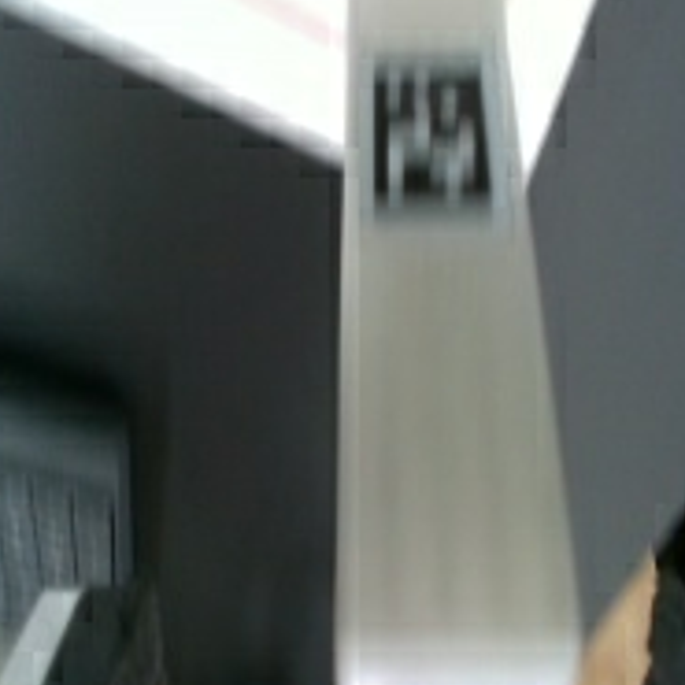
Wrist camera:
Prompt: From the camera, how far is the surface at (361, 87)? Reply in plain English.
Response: Along the camera's viewing axis, the surface at (361, 87) is 0.102 meters out.

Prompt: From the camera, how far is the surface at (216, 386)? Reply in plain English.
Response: Along the camera's viewing axis, the surface at (216, 386) is 0.278 meters out.

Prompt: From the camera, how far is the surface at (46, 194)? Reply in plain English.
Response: Along the camera's viewing axis, the surface at (46, 194) is 0.233 meters out.

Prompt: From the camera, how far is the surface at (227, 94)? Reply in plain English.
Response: Along the camera's viewing axis, the surface at (227, 94) is 0.173 meters out.

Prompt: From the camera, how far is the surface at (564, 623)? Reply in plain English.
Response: Along the camera's viewing axis, the surface at (564, 623) is 0.068 meters out.

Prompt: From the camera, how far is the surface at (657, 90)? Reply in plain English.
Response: Along the camera's viewing axis, the surface at (657, 90) is 0.200 meters out.

